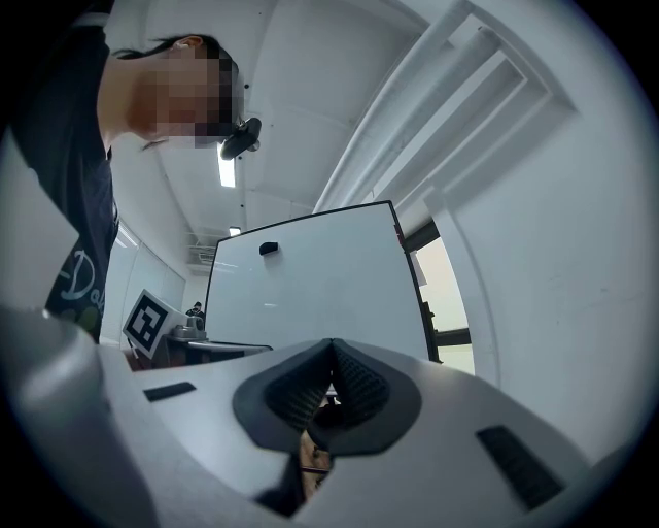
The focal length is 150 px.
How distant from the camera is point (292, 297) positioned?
0.72m

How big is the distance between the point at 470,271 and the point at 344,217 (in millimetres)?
719

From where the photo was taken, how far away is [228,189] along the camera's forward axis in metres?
2.29

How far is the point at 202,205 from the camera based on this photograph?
98.00 inches

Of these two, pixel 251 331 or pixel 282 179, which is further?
pixel 282 179

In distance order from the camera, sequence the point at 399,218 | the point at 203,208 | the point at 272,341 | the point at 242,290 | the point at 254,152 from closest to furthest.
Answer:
the point at 272,341 → the point at 242,290 → the point at 399,218 → the point at 254,152 → the point at 203,208

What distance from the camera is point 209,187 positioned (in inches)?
85.15

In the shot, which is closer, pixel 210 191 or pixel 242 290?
pixel 242 290

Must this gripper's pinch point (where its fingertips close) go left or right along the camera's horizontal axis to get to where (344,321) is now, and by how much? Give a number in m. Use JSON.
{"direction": "right", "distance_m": 0.065}

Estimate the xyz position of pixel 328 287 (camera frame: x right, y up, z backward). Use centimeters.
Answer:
(-0.9, -11.5, -70.7)

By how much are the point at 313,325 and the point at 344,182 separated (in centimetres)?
95.2

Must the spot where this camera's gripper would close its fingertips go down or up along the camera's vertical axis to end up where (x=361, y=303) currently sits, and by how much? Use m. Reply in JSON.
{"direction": "down", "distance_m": 0.126}

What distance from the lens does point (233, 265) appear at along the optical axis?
2.868 ft

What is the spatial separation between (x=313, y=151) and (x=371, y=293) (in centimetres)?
217.4

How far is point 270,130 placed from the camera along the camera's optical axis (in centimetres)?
158.0

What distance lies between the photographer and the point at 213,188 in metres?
2.20

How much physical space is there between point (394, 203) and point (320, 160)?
4.962 feet

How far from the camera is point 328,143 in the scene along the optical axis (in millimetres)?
1837

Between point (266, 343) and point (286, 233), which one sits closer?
point (266, 343)

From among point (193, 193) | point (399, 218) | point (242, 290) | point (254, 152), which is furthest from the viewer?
point (193, 193)

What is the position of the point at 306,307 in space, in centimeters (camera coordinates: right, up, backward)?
(-11.3, -20.9, -69.1)

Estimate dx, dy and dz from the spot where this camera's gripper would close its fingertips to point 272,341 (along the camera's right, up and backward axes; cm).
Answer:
(-26.9, -32.2, -55.2)

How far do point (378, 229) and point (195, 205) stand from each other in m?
3.57

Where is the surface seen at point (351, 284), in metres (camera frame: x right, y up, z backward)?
(0.094, -0.099, -0.692)

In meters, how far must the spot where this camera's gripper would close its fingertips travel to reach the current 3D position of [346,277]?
0.61

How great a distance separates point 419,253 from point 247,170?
2.62 m

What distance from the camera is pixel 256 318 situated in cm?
71.7
